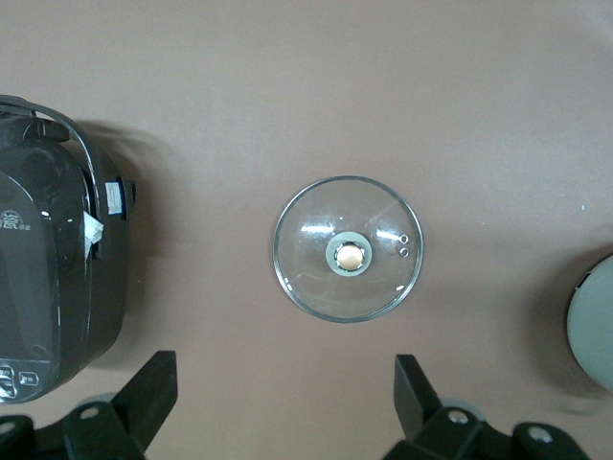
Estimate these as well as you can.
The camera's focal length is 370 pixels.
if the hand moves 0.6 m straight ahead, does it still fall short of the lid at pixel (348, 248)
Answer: nope
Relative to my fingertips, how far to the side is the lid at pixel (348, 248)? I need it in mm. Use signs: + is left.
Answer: -66
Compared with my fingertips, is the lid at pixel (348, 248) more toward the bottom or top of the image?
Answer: top
